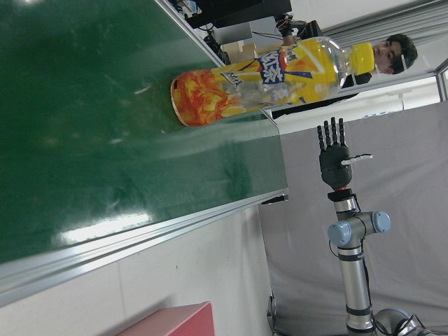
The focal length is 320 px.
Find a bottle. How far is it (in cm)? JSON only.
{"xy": [304, 73], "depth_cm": 33.5}
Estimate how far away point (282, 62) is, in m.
0.339
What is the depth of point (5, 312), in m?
0.355
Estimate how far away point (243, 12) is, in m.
1.192
